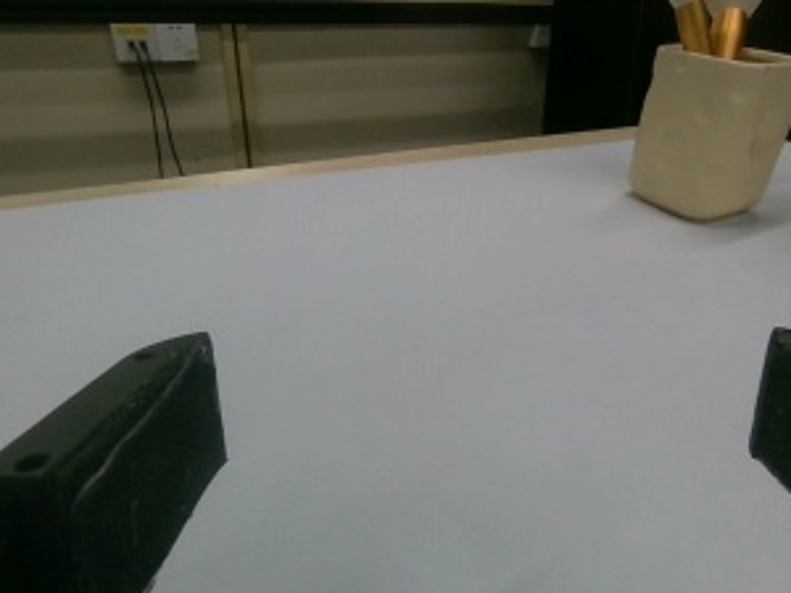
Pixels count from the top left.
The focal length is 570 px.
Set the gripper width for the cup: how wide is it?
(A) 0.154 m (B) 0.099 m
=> (B) 0.099 m
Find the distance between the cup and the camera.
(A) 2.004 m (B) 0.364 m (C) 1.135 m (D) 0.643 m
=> (B) 0.364 m
